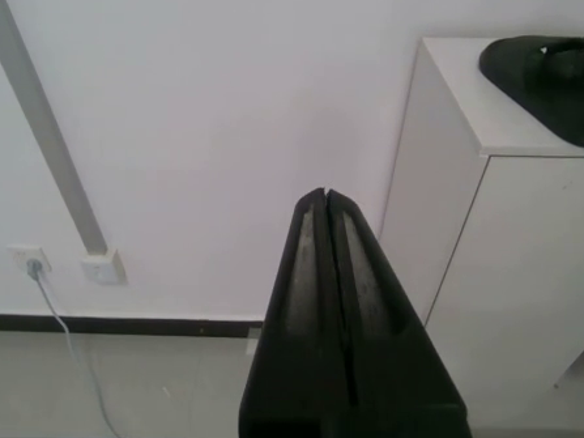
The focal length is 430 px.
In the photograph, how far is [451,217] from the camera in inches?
18.66

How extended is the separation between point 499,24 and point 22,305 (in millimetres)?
1159

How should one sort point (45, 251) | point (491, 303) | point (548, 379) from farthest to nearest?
1. point (45, 251)
2. point (548, 379)
3. point (491, 303)

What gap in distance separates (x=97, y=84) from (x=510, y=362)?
762mm

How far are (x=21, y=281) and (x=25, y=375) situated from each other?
249mm

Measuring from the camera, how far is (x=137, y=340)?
3.632 ft

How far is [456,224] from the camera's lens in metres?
0.455

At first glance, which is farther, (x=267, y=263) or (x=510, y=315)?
(x=267, y=263)

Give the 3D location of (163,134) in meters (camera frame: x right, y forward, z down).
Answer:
(-0.213, 0.717, -0.141)

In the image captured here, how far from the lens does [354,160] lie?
74.8 centimetres

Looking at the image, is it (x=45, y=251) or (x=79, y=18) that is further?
(x=45, y=251)

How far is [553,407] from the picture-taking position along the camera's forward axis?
2.906 ft

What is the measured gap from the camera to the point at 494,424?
0.845 meters

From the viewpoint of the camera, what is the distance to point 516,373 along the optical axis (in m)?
0.682

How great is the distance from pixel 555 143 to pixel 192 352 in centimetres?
95.0

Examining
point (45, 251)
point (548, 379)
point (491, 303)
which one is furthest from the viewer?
point (45, 251)

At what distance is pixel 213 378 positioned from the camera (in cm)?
105.0

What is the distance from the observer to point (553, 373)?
69.0 cm

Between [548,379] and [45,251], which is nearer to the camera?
[548,379]

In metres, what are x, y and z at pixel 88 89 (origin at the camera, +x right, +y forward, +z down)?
(-0.315, 0.664, -0.200)

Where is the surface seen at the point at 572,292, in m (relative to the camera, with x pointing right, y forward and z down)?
(0.346, 0.527, 0.090)

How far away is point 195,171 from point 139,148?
0.102 meters

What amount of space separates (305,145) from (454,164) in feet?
1.021
